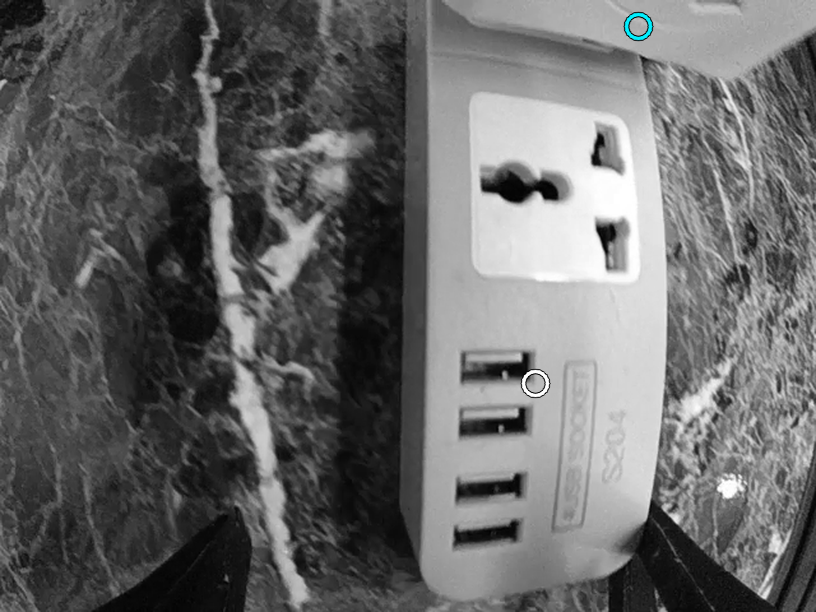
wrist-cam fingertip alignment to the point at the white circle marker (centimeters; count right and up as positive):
[+2.1, +4.6]
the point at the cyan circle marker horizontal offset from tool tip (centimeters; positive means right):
+3.3
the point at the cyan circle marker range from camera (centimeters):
4.9
